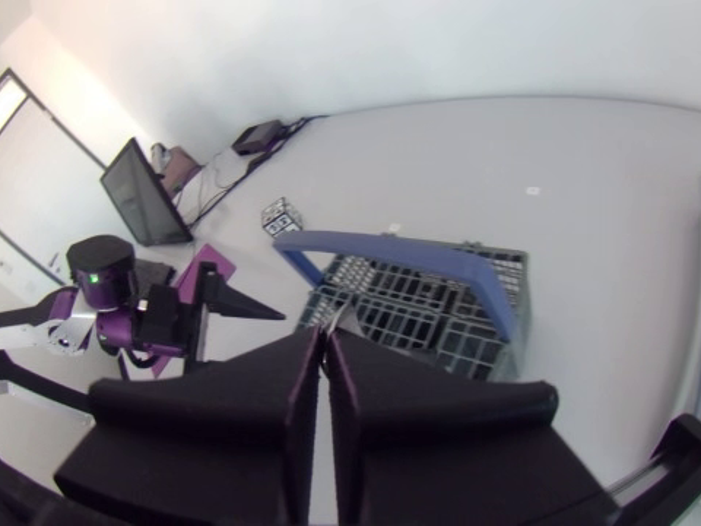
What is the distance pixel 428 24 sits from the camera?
53.7 cm

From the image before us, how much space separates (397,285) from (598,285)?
0.800 ft

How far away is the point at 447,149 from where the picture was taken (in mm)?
586

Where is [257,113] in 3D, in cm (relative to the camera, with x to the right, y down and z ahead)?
(-36.1, -59.1, 118.2)

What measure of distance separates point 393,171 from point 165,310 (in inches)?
19.47

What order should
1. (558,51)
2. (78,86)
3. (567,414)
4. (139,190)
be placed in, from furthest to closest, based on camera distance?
(78,86) > (139,190) > (558,51) > (567,414)

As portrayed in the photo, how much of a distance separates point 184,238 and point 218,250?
0.698ft

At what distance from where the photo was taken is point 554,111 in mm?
488

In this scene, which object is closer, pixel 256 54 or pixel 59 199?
pixel 256 54

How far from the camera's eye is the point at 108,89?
1837 millimetres

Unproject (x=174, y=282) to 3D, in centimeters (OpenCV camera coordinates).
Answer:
(-51.4, 6.3, 87.9)

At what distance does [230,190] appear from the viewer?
105.2 cm

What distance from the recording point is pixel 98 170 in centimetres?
193.0

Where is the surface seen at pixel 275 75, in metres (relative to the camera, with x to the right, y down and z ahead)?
(-0.235, -0.604, 0.928)

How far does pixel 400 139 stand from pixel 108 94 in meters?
2.404

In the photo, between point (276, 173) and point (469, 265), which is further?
point (276, 173)

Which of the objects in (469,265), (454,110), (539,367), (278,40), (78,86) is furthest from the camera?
(78,86)

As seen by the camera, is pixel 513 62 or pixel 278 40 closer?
pixel 513 62

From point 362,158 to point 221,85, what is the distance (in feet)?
2.717

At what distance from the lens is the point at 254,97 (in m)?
1.092

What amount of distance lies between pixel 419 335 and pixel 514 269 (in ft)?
0.344

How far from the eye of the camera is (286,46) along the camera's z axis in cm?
78.5

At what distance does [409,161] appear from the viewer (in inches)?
24.66
